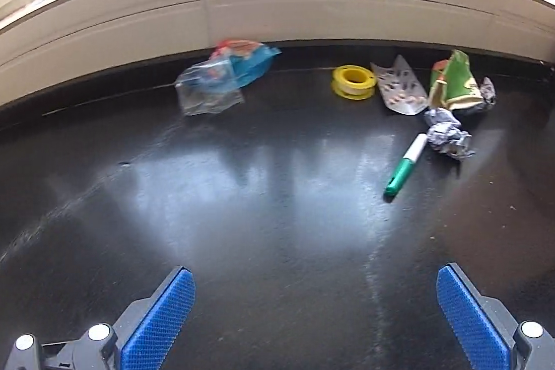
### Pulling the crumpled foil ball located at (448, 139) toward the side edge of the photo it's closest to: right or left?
right

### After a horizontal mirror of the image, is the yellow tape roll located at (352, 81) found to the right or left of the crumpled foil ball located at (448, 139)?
right

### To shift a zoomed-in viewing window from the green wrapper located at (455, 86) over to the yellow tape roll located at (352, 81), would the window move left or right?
left

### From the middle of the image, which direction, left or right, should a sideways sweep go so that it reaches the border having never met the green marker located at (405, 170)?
left

